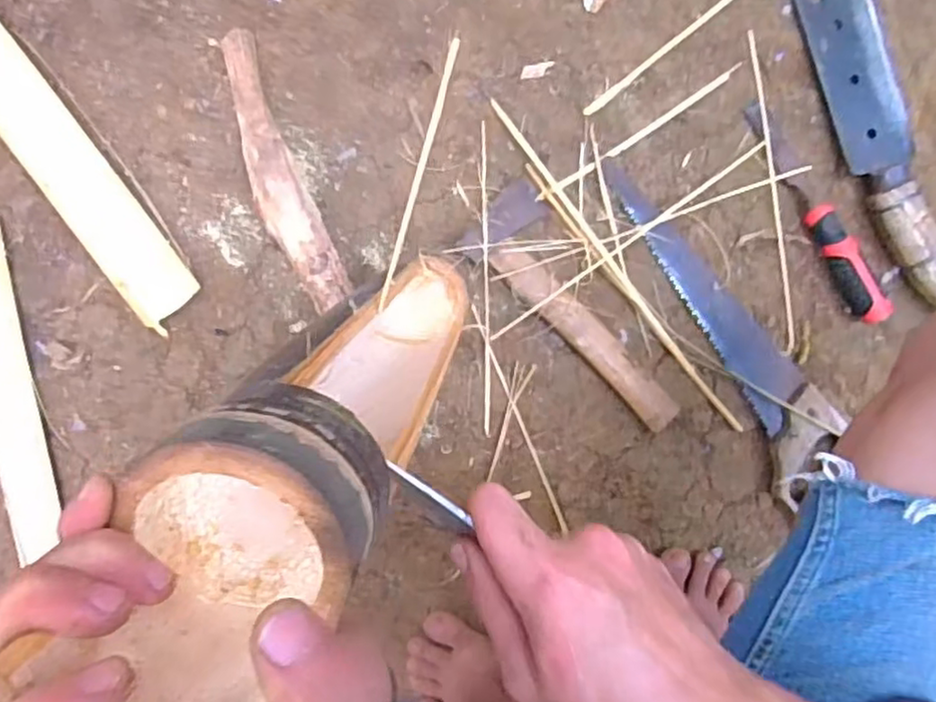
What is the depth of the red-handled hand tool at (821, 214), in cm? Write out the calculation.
Edges: (756, 102), (878, 324)
Actual size parallel to the image plane ≈ 24.0 cm
Size in the image = √((878 − 756)² + (324 − 102)²) = 253 px
Focal length ≈ 680 px
Distance = focal length × actual size / size in the image = 680 × 24.0 / 253 = 64.5 cm
